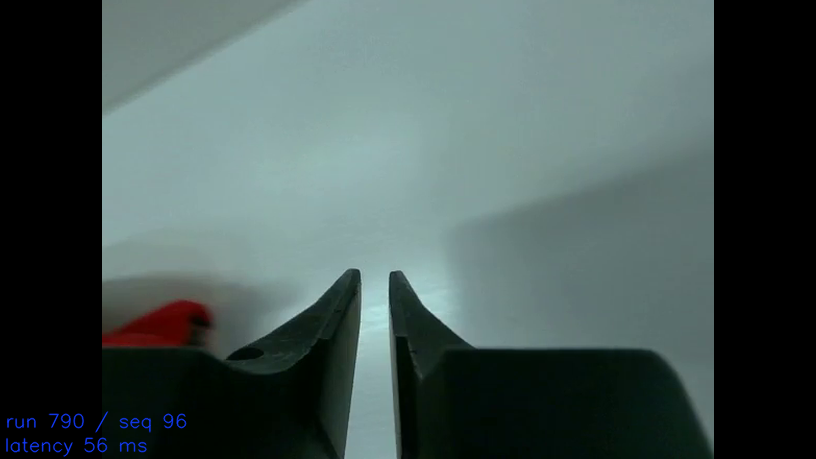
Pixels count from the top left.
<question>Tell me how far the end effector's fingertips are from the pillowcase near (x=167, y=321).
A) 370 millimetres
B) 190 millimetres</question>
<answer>B)</answer>
